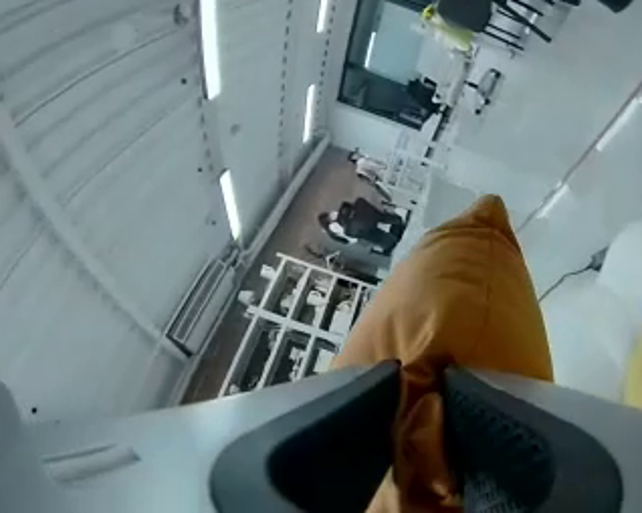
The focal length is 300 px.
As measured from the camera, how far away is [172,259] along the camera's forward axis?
3.976 metres

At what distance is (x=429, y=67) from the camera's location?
9.177 ft

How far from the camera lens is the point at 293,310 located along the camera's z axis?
15.311 feet

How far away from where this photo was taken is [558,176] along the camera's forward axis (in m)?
0.982

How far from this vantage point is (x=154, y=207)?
327.9 centimetres

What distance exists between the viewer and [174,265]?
4.065 m

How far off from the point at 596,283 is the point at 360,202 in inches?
136.42

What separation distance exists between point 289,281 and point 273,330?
0.841m

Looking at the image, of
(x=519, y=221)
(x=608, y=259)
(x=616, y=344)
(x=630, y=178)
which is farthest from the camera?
(x=519, y=221)

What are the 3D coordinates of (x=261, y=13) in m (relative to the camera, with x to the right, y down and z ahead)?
(-0.949, -2.942, 3.263)

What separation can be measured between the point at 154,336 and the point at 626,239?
428.4 centimetres

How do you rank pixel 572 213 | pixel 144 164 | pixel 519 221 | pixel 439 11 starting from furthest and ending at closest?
pixel 144 164 → pixel 439 11 → pixel 519 221 → pixel 572 213

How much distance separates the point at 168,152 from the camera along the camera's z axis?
3.130 metres

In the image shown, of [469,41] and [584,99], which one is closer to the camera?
[584,99]

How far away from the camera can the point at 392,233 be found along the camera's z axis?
12.332ft

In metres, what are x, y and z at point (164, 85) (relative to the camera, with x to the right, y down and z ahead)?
(-1.537, -1.482, 2.615)

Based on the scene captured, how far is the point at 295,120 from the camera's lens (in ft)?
17.114

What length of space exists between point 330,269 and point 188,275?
2.129 metres

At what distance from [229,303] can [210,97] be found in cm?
330.0

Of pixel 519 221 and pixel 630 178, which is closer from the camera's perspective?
pixel 630 178

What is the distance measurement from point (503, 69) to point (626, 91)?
2213 millimetres

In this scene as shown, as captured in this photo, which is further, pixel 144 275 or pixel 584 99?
pixel 144 275

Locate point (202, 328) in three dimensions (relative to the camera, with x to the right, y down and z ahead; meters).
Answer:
(-1.754, 1.053, 4.680)
